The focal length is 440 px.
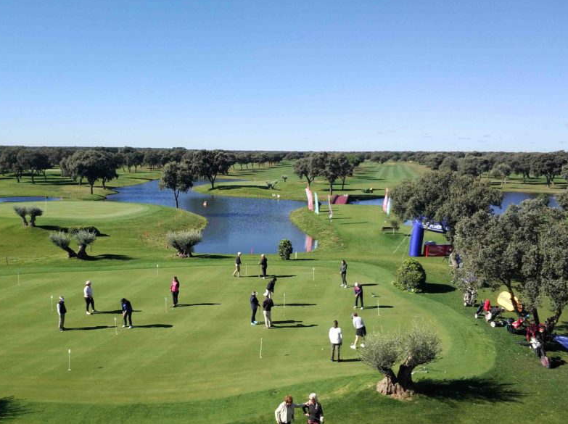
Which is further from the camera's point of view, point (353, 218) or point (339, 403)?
point (353, 218)

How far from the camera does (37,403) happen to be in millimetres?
14736

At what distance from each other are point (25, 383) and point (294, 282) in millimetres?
17845

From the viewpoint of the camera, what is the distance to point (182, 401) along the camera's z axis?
49.5 feet

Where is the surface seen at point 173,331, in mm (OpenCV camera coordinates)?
(-5374, 5798, 21099)

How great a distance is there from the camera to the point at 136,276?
31643mm

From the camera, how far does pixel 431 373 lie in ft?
57.7

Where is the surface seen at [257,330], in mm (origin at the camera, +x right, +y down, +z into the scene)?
(-1286, 5800, 21447)

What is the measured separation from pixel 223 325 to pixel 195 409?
730cm

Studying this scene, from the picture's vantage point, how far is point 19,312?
23.4 m

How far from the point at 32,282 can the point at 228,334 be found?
17100 millimetres

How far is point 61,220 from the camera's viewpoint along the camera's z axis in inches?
2407

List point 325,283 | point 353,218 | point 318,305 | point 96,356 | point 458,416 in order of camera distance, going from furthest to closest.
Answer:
1. point 353,218
2. point 325,283
3. point 318,305
4. point 96,356
5. point 458,416

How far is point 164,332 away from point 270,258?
66.6ft

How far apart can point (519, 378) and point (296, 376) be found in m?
8.92

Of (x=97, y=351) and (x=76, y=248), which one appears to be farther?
(x=76, y=248)

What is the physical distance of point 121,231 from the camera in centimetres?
5899

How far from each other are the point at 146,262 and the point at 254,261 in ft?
30.4

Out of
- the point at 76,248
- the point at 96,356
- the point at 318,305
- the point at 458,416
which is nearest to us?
the point at 458,416

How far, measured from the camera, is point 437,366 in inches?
723

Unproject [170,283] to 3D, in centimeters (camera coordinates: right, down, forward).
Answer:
(-779, 487, 2977)

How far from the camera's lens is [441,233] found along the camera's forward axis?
54.4 metres

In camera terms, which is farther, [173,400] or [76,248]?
[76,248]
